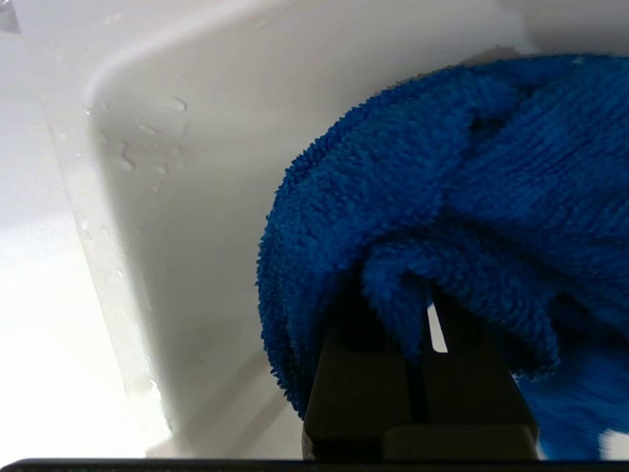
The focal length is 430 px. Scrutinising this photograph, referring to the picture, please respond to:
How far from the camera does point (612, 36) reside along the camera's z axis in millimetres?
128

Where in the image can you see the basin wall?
(194, 196)

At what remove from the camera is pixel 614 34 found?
12.8 centimetres

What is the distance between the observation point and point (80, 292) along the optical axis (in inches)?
9.17

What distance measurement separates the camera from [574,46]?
13.1 centimetres

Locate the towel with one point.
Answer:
(489, 196)

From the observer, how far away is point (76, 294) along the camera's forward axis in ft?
0.766

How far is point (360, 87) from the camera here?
5.84 inches

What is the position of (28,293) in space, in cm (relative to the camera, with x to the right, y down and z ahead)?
(-15.5, 3.1, 24.2)

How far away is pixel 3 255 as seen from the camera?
243 millimetres

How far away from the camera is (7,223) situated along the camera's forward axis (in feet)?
0.786
